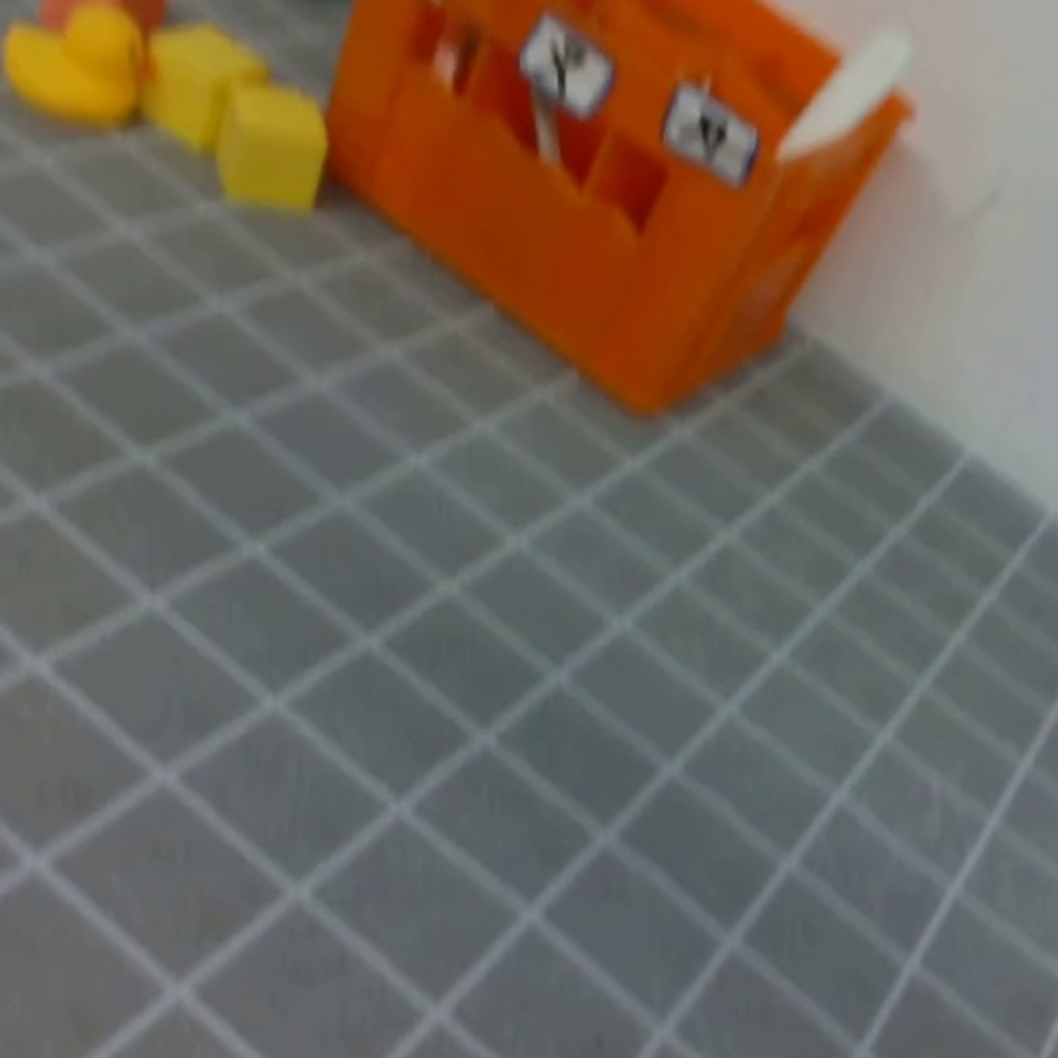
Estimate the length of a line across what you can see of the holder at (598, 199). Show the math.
Actual size ≈ 20.4 cm
Opposite edges: (375, 207), (849, 207)
Size in pixels = 849 - 375 = 474 px
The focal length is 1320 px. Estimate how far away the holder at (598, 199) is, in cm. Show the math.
Depth = focal length × actual size / size in pixels = 1320 × 20.4 / 474 = 56.8 cm
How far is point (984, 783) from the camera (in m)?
0.48
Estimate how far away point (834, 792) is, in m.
0.45
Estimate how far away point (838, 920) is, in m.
0.41
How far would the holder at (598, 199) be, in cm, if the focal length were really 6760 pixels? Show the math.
Depth = focal length × actual size / size in pixels = 6760 × 20.4 / 474 = 290.9 cm
